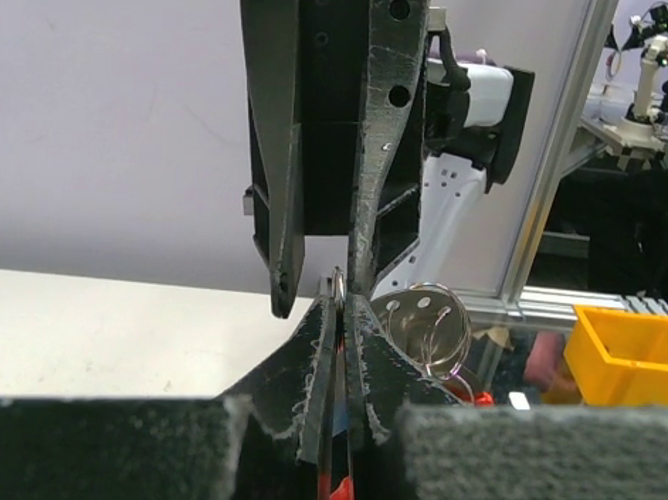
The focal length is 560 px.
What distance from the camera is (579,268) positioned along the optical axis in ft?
7.616

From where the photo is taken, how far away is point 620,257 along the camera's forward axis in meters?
1.958

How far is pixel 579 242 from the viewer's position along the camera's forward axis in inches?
91.65

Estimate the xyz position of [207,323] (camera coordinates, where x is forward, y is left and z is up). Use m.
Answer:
(0.726, 0.163, -0.095)

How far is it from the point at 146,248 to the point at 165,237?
0.116 feet

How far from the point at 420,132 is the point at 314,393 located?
6.37 inches

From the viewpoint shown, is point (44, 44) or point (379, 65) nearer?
point (379, 65)

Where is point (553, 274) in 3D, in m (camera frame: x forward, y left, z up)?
(2.266, -0.903, -0.099)

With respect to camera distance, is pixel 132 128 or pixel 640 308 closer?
pixel 132 128

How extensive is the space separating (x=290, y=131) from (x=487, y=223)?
67.1 cm

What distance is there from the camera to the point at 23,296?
0.727 m

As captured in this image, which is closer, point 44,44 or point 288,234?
point 288,234

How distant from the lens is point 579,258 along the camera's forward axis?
237.5 centimetres

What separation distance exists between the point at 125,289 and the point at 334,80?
630mm

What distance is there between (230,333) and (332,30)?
0.549 meters

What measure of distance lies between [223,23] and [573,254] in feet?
6.777

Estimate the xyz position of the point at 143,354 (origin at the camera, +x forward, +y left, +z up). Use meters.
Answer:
(0.659, 0.224, -0.123)

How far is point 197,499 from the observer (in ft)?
0.102

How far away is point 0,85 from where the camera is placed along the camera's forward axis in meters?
0.706

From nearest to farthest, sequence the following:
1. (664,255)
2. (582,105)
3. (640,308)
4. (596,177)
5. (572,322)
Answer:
(582,105) < (572,322) < (640,308) < (664,255) < (596,177)

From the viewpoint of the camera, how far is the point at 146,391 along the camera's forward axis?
608 millimetres

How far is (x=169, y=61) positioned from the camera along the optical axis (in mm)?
692

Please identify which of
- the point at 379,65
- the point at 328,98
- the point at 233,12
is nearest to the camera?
the point at 379,65
